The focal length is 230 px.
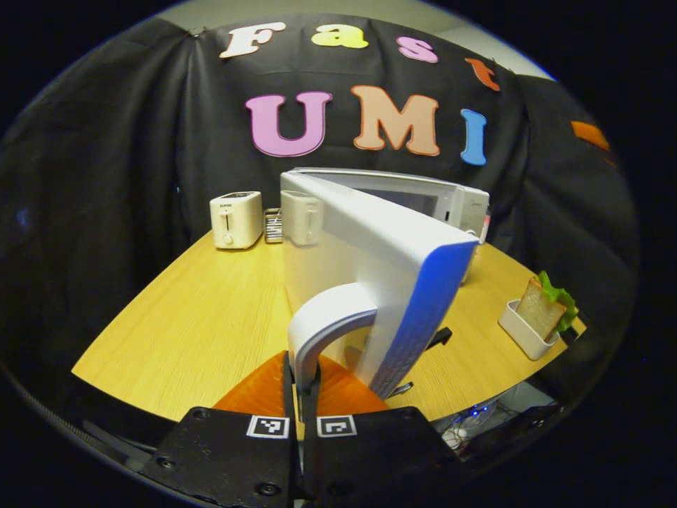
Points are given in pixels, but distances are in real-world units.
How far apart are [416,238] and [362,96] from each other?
2.737ft

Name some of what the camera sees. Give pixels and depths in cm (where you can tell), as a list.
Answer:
- microwave oven (415, 201): 40.7 cm
- small white tray (520, 337)
- counter (203, 317): 30.9 cm
- door (386, 271): 9.2 cm
- sandwich (545, 307)

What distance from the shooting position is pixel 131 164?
1.309 feet

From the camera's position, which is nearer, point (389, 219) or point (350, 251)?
point (389, 219)

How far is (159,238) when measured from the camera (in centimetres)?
59.9

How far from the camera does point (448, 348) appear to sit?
0.977ft

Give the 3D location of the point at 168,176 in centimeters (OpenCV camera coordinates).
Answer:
(-58.7, -32.8, 59.0)

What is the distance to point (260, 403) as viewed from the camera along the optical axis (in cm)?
7.5

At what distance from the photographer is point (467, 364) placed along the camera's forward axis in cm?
26.2

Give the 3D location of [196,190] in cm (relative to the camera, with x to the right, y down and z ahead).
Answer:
(-51.1, -27.3, 68.0)

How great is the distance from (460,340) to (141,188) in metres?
0.920

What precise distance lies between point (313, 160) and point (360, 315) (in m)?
0.749

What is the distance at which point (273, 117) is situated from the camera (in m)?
0.635

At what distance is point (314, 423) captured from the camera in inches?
2.48

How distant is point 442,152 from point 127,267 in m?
1.176

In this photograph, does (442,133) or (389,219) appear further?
(442,133)

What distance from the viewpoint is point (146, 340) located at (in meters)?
0.225

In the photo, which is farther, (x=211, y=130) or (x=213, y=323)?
(x=211, y=130)
